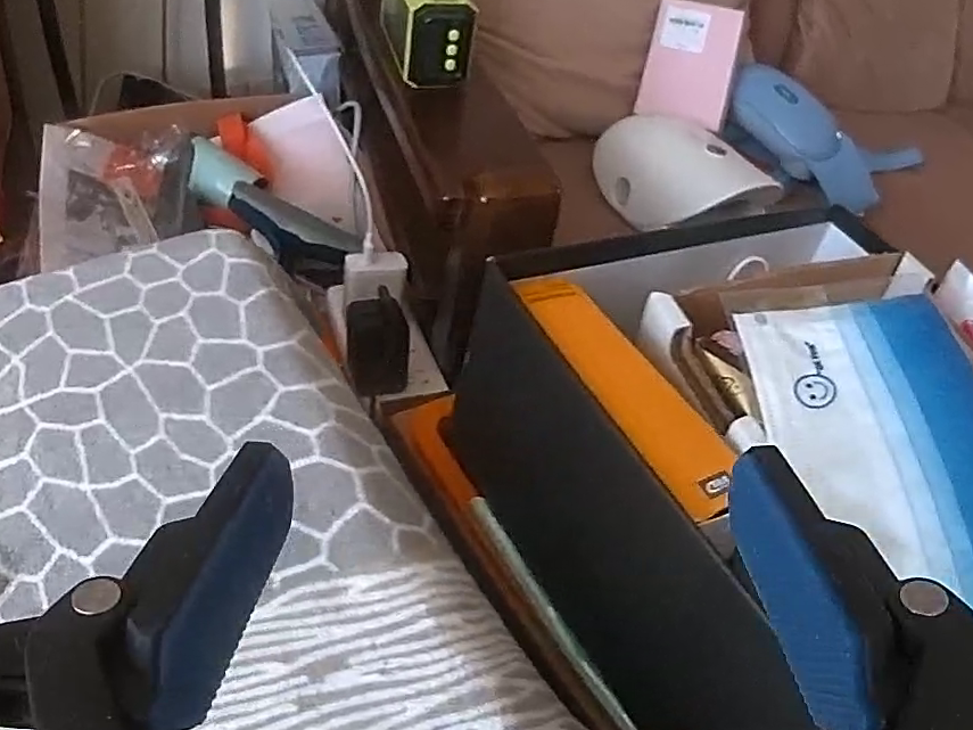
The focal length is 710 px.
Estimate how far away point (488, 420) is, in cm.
32.3
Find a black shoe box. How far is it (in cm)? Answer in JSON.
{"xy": [570, 448], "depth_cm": 26.8}
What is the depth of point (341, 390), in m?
0.335
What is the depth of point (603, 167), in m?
0.804
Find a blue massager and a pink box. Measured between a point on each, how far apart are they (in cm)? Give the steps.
Blue massager: at (811, 129), depth ≈ 84.9 cm
Pink box: at (690, 55), depth ≈ 86.5 cm
Gap in the image plane ≈ 18.7 cm
Depth gap = 86.5 − 84.9 = 1.6 cm
Total distance = √(gap in the image plane² + depth gap²) = √(18.7² + 1.6²) = 18.8 cm
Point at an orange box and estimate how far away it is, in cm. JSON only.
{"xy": [628, 380], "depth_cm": 27.4}
